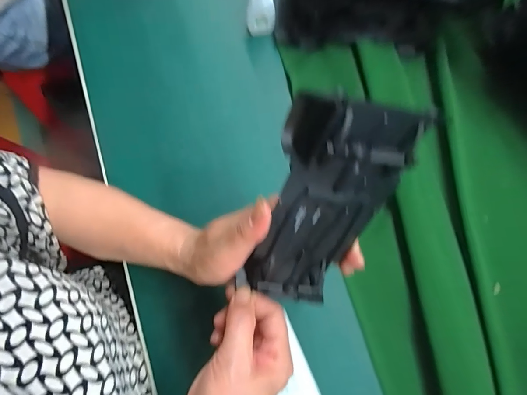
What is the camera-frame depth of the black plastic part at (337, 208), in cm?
20.1
